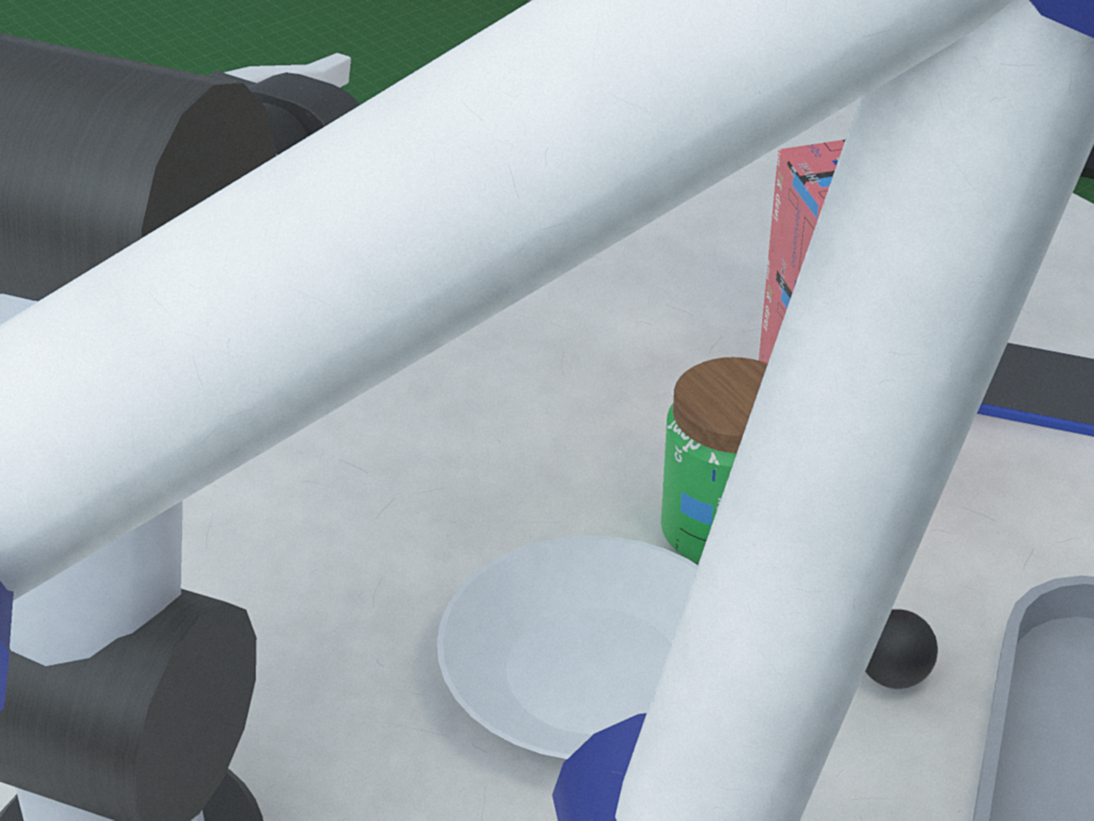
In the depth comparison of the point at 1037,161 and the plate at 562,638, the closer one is the point at 1037,161.
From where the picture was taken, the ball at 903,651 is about nine hundred thirty-two millimetres away.
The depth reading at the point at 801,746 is five hundred seventy-four millimetres.
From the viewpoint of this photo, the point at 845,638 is five hundred forty-seven millimetres away.
